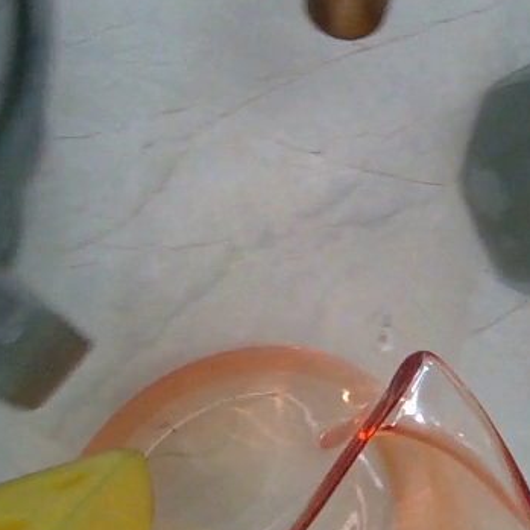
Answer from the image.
Q: Is the orange dripper located at (x=252, y=466) to the gripper's left or to its right? Answer in JSON.
A: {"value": "left"}
